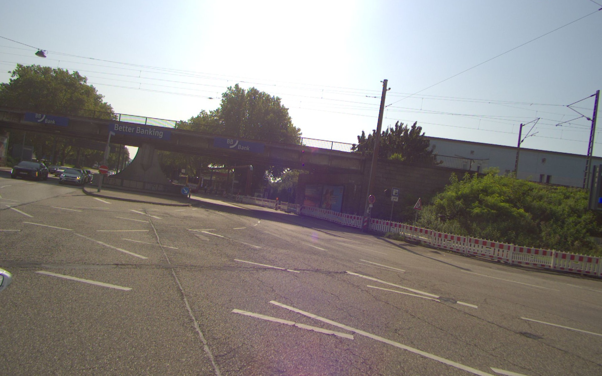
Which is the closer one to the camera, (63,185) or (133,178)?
(63,185)

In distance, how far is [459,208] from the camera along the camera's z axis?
21681mm

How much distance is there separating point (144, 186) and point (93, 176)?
192 inches

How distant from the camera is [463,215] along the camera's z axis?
2185 centimetres

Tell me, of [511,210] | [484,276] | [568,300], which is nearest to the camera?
[568,300]

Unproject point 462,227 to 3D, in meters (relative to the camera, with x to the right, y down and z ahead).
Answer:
(10.66, 2.00, 20.64)

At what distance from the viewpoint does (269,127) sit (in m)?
63.3

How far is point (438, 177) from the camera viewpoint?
91.2ft

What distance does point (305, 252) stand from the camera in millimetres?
9969

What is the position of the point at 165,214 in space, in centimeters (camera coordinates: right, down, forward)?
(-684, 86, 1541)

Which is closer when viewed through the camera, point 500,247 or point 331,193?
point 500,247

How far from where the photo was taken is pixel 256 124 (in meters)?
62.3

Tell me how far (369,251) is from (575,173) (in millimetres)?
56278

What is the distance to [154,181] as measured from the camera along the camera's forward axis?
1273 inches

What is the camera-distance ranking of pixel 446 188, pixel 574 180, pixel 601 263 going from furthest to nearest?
pixel 574 180, pixel 446 188, pixel 601 263

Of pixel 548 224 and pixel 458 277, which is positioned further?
pixel 548 224

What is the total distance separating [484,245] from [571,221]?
316 inches

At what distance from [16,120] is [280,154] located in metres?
29.5

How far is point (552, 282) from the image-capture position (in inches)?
528

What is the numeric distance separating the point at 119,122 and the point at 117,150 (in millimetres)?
49403

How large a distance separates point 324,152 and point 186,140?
14346 mm

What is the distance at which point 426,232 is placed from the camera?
2019 cm

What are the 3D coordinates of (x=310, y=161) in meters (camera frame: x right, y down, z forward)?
(0.80, -3.28, 30.26)
